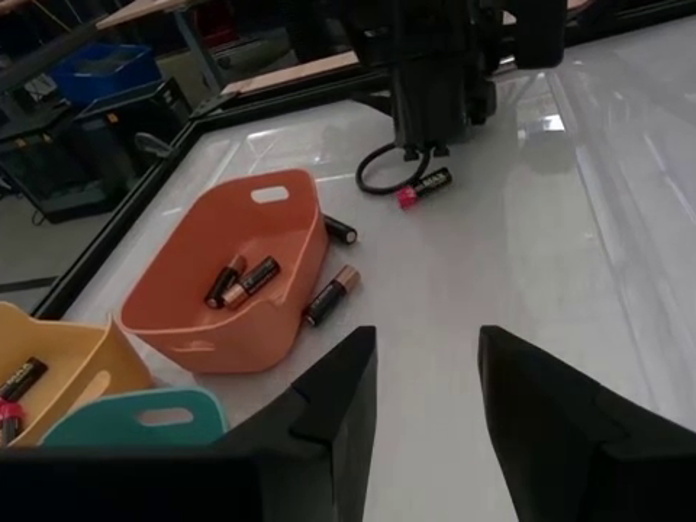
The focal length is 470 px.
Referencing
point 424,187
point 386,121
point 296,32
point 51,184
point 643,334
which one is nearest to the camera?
point 643,334

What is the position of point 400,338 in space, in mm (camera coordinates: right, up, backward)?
(33, -48, -291)

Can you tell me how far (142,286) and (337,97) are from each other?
0.377m

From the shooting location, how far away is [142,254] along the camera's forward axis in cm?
47.0

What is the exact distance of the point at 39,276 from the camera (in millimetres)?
2399

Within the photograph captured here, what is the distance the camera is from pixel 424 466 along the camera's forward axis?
228 mm

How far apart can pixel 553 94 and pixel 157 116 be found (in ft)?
7.387

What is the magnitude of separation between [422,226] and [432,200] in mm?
32

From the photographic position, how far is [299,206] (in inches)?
14.90

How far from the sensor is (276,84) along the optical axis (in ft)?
2.210

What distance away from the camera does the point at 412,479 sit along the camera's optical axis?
0.226 meters

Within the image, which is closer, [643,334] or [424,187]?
[643,334]

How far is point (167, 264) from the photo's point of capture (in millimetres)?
342

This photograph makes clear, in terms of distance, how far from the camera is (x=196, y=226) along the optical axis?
1.213 feet

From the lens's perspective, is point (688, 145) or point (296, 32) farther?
point (296, 32)

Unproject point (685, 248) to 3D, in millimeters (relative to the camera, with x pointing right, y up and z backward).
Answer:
(203, 7, -267)

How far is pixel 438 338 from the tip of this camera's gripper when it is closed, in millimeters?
179

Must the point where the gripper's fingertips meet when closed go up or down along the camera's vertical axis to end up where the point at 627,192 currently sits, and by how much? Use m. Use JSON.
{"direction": "up", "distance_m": 0.069}

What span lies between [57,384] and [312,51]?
1480mm

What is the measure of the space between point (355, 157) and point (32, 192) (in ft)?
9.720

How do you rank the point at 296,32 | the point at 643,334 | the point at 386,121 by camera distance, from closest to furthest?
1. the point at 643,334
2. the point at 386,121
3. the point at 296,32

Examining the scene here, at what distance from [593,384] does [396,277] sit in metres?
0.261

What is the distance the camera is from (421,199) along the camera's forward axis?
39.0 cm

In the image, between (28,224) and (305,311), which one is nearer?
(305,311)

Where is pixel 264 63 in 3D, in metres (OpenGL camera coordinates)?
(-0.568, 1.363, -3.285)

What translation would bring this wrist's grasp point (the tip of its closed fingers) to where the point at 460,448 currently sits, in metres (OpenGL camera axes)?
(0.038, -0.073, -0.120)

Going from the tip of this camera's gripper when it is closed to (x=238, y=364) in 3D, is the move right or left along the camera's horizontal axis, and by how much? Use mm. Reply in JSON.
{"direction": "left", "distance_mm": 86}
